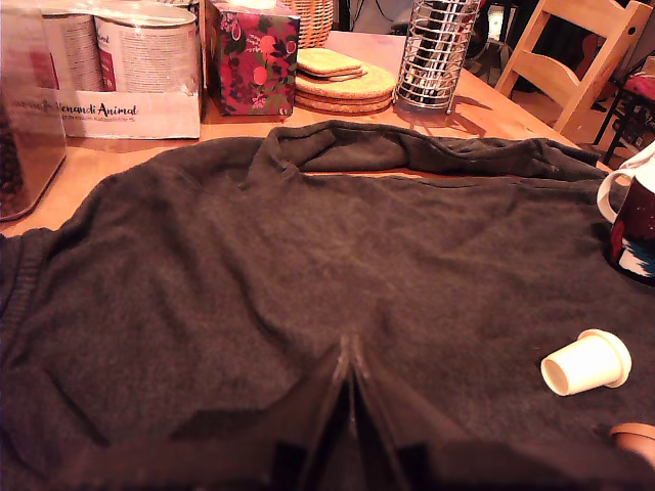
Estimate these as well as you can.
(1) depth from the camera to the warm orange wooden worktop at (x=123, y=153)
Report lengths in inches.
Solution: It's about 18.3 in away.
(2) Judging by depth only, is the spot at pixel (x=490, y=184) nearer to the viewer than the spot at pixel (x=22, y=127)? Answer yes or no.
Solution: No
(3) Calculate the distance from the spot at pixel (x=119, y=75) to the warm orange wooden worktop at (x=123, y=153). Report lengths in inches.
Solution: That's roughly 2.9 in.
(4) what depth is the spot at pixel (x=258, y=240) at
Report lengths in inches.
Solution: The spot at pixel (x=258, y=240) sits about 14.1 in away.
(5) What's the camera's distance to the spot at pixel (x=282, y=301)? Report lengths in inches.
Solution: Estimated at 12.1 in.
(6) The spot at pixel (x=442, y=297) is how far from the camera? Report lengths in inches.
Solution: About 13.9 in.
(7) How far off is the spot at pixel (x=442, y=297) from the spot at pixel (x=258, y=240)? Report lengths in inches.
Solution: My estimate is 5.8 in.
